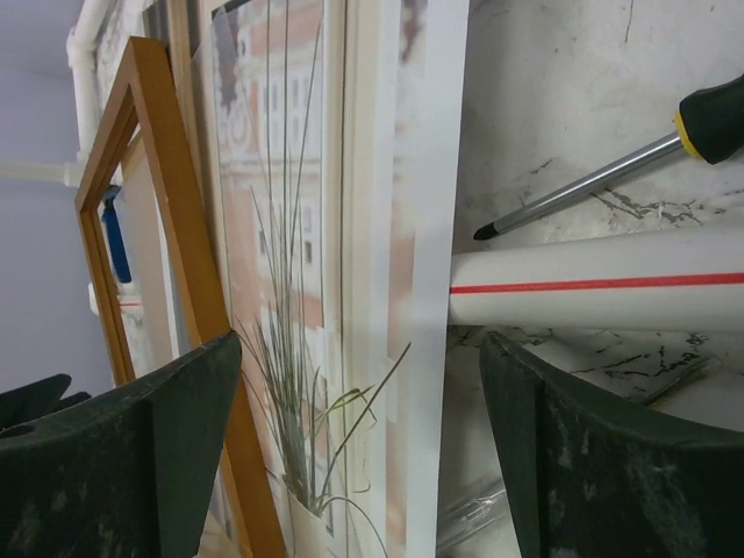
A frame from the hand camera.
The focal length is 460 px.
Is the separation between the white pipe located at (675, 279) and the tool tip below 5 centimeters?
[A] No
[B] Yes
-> A
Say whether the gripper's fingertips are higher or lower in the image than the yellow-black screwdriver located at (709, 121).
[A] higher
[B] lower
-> B
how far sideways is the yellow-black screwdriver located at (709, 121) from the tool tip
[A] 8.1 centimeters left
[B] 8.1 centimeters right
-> B
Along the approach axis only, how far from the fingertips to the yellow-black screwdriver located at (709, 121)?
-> 1.1 centimeters
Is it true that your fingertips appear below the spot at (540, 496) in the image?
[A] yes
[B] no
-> B
